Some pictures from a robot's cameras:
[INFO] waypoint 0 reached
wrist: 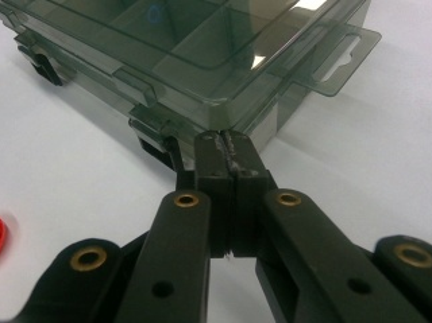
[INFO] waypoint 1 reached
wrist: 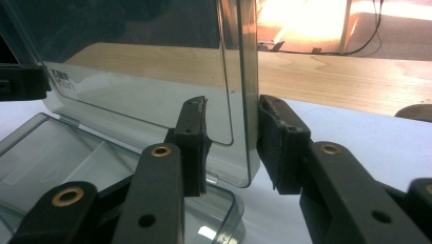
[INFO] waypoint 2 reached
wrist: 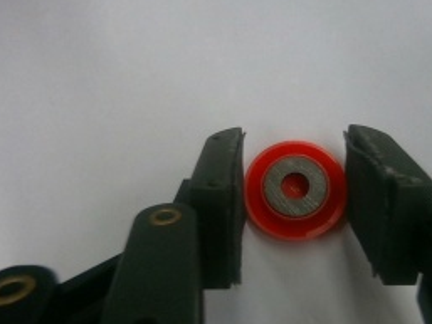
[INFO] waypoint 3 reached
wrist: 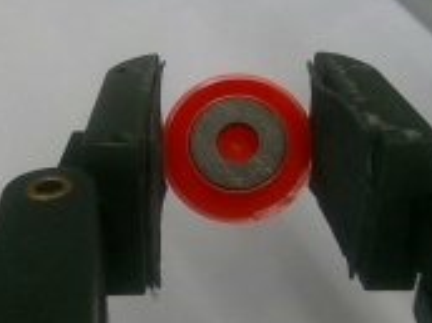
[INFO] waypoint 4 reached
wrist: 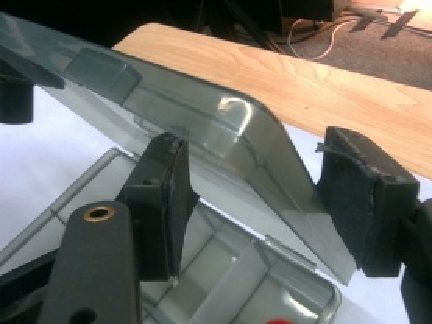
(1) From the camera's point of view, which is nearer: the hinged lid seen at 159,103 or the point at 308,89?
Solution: the hinged lid seen at 159,103
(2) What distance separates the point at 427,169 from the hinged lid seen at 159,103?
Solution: ~9.1 inches
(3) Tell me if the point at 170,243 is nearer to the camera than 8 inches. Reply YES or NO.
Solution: YES
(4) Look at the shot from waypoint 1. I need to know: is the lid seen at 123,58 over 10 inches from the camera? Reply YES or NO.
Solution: NO
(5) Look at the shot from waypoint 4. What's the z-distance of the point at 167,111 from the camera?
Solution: ~3.5 inches
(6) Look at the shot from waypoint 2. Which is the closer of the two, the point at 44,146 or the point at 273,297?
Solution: the point at 273,297
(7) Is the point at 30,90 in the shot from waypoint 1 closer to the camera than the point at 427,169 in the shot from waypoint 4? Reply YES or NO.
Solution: YES
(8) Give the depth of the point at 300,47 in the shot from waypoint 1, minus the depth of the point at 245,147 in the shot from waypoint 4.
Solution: 54.3 inches
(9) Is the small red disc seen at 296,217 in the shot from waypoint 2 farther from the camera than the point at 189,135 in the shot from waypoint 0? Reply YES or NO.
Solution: NO
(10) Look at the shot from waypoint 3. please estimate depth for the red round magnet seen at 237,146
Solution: ~3.7 inches
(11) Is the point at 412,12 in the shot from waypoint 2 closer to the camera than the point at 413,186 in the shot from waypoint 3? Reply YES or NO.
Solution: NO
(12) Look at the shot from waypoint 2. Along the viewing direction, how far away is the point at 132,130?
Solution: ~4.9 inches
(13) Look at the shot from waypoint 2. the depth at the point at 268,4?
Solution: ~5.2 inches
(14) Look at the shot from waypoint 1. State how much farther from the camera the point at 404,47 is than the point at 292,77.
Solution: ~36.6 inches
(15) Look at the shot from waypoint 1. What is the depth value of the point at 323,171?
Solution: ~2.6 inches
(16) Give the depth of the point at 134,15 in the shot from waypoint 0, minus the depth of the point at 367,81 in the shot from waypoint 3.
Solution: 2.9 inches
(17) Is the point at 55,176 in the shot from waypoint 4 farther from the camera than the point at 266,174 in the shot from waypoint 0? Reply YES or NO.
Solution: YES
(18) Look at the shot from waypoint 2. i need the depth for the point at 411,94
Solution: ~4.3 inches
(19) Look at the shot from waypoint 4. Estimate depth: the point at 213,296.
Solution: ~6.9 inches
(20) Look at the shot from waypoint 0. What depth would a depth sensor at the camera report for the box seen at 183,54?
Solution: ~4.8 inches
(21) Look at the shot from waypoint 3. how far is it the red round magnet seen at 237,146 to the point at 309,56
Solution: ~3.0 inches
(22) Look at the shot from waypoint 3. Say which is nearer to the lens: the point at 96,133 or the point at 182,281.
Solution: the point at 96,133
